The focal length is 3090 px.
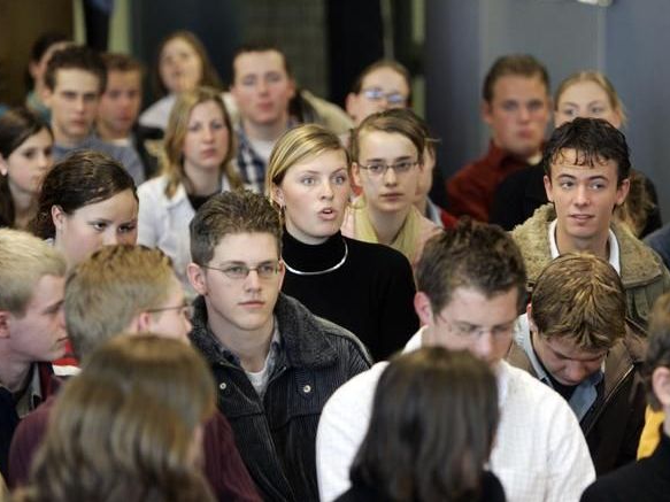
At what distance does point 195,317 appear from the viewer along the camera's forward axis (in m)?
8.48

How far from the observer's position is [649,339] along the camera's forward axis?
278 inches

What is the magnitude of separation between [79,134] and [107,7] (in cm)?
623

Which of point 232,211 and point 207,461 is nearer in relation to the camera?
point 207,461

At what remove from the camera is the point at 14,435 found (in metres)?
7.26

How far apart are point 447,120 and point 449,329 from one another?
8.90 m

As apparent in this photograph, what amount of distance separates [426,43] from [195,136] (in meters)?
3.91

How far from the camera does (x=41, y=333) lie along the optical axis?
791 cm

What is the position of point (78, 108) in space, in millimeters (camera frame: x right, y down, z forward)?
(-1165, -648, 14040)

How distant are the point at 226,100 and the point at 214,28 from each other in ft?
19.3

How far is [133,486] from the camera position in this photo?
220 inches

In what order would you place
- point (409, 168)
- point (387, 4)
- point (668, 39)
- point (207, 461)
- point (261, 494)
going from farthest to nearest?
point (387, 4)
point (668, 39)
point (409, 168)
point (261, 494)
point (207, 461)

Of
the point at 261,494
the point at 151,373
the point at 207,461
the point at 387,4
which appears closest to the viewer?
the point at 151,373

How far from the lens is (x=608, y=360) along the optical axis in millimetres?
8663

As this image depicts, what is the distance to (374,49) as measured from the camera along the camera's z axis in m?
19.0

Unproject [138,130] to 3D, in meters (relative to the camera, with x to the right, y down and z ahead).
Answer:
(-1.05, -0.65, 16.56)

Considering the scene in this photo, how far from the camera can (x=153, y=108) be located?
16.6 metres

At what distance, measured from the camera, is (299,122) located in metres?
14.6

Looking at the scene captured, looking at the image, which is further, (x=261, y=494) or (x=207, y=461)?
(x=261, y=494)

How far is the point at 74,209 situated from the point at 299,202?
71 centimetres

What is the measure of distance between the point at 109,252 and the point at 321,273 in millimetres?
2195

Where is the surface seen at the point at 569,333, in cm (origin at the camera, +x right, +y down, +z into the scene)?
(63, 22, 827)
